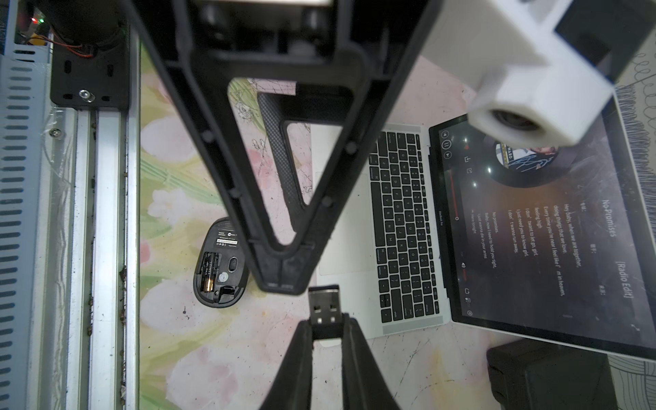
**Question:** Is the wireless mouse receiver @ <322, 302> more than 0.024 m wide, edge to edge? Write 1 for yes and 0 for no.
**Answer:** 0

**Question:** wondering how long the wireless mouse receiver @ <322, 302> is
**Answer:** roughly 2.0 cm

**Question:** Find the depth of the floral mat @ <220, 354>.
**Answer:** roughly 27.5 cm

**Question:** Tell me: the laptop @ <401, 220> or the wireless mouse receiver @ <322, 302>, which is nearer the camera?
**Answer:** the wireless mouse receiver

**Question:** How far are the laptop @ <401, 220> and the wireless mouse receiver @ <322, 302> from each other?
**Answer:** roughly 30.0 cm

